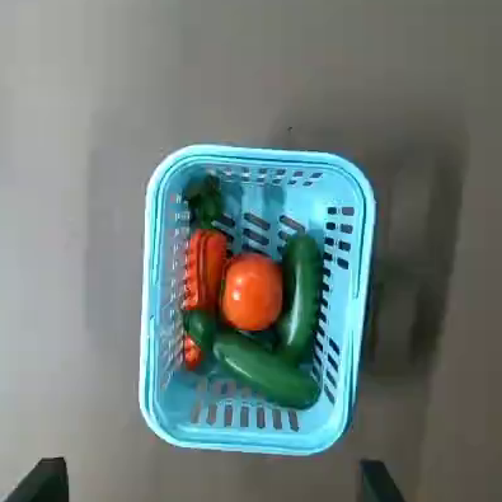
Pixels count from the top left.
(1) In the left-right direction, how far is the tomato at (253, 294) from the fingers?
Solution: 18 mm right.
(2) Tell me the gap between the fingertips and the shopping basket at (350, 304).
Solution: 308 mm.
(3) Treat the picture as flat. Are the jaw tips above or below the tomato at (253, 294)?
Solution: Below.
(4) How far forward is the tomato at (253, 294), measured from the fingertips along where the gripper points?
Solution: 361 mm.
